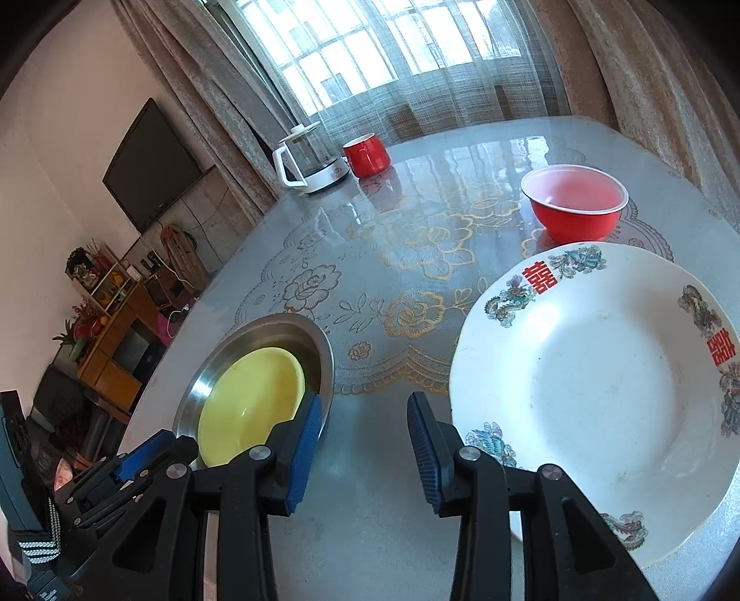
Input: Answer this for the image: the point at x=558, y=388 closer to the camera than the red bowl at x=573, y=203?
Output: Yes
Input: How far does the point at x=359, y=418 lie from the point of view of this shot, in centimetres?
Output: ~20.7 cm
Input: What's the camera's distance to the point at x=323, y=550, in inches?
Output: ~5.7 in
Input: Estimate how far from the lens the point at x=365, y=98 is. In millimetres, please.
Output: ~816 mm
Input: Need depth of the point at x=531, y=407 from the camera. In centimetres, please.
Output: ~13.3 cm
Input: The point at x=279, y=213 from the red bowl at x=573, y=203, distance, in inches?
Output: ~26.2 in
